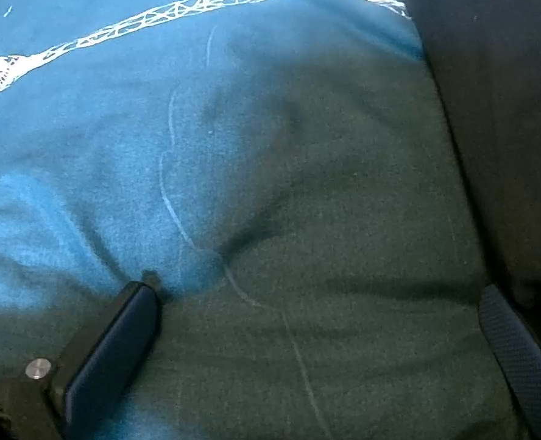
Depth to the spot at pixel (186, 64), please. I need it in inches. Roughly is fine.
Its depth is about 6 inches.
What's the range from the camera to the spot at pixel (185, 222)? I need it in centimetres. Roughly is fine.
Approximately 11 centimetres.
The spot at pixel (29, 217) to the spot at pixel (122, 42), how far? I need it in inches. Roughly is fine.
It comes to 4 inches.
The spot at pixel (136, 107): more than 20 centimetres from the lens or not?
Nope.
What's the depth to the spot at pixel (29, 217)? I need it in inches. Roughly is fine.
5 inches, roughly.
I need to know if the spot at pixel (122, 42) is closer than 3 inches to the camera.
Nope.
